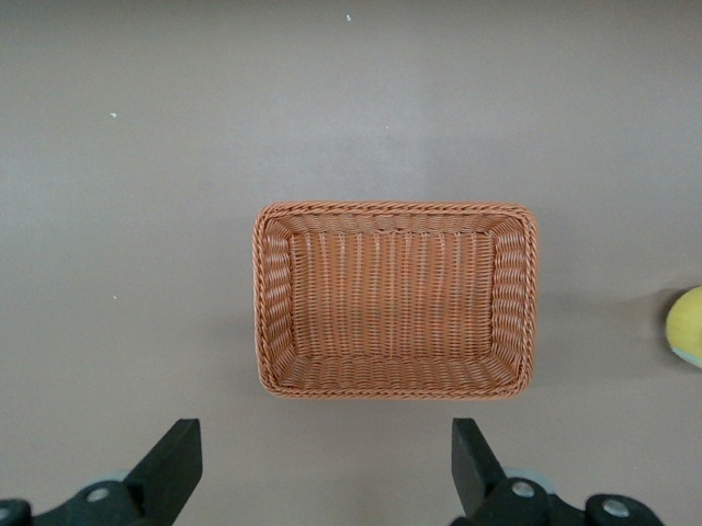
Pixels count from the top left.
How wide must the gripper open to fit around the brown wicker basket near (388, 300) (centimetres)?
roughly 24.2 centimetres
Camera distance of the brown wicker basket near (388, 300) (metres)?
roughly 0.578 metres
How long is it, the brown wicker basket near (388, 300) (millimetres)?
roughly 340 millimetres
